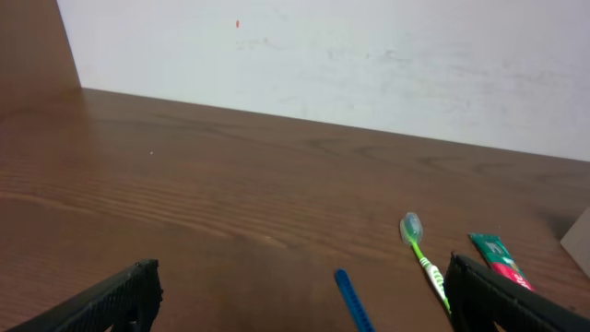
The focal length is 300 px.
If I'm looking through this camera, how far away is the spot at (217, 124)? Round it. Don't use digits. Fifty-six centimetres
If I'm looking through this camera, how far away is the spot at (273, 222)? Round it. Don't use digits. Thirty-six centimetres
If I'm looking through this camera, how far away is the spot at (522, 17)? Round it. Don't use digits. Forty-eight centimetres
If I'm looking through this camera, how far away is the spot at (395, 243)? Round it. Don't use digits. Thirty-five centimetres
If I'm looking through this camera, how far away is the spot at (560, 197)? Round it. Don't use digits. Forty-seven centimetres
If I'm looking through this camera, how far away is the spot at (339, 186)? Round it. Don't use digits. Forty-three centimetres
Estimate the real-world distance between the spot at (522, 17) and the spot at (395, 172). Round it. Don't use digits. Thirty-three centimetres
